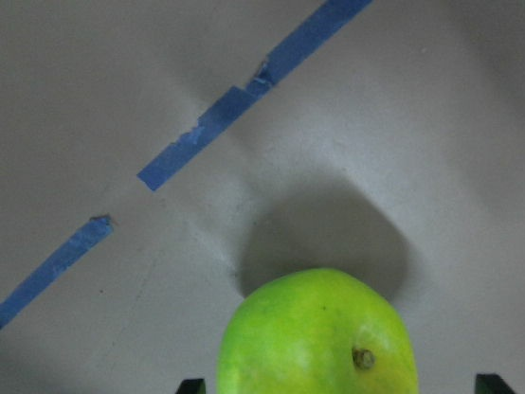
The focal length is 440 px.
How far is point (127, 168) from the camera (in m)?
0.185
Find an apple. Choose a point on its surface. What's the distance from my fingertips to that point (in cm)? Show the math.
Where the fingertips would meet: at (337, 385), depth ≈ 16.0 cm
Apple: at (316, 371), depth ≈ 15.3 cm
Ahead = object depth - fingertip depth = 15.3 - 16.0 = -0.7 cm
Right of the fingertips ≈ -0.8 cm
Down from the fingertips ≈ -0.7 cm
Straight-line distance = √(ahead² + right² + down²) = √((-0.7)² + (-0.8)² + (-0.7)²) = 1.3 cm
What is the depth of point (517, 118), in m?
0.167
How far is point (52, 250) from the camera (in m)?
0.209
